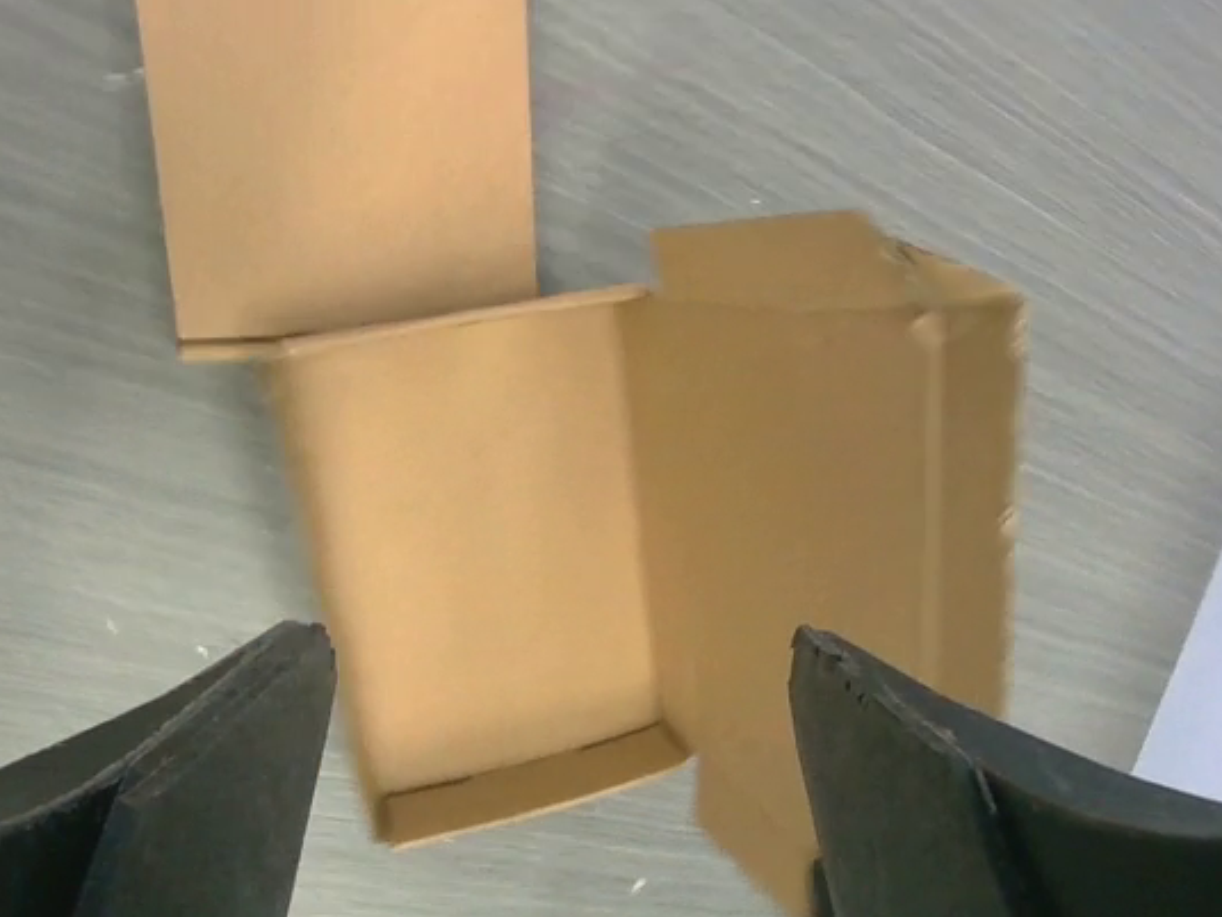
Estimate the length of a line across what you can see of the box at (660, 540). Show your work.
Real span: about 23.6 cm
Edge pixels: (597, 292), (743, 867)
Span in the image = sqrt((743 - 597)^2 + (867 - 292)^2) = 593 px
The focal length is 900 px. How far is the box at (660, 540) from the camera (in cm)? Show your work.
Distance from the camera = focal length * real span / span in the image = 900 * 23.6 / 593 = 35.8 cm
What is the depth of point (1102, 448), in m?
0.53
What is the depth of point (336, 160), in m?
0.31
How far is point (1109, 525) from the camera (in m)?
0.54
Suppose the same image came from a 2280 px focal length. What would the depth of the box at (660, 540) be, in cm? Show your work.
Distance from the camera = focal length * real span / span in the image = 2280 * 23.6 / 593 = 90.7 cm
